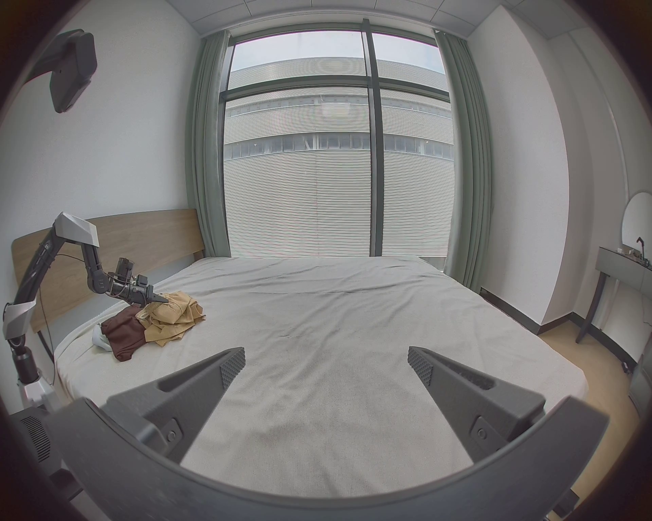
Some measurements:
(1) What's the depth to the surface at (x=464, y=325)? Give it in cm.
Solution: Roughly 51.1 cm.
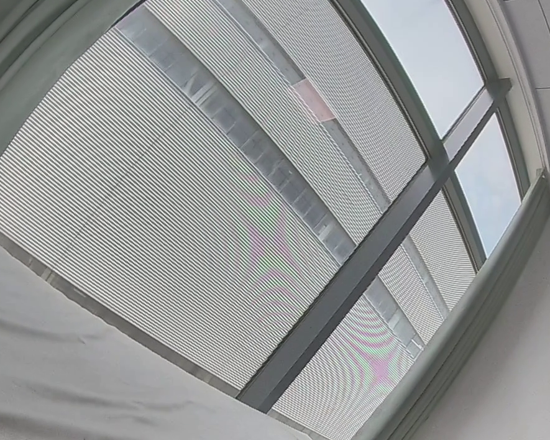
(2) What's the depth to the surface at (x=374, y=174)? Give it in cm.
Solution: Roughly 162.7 cm.
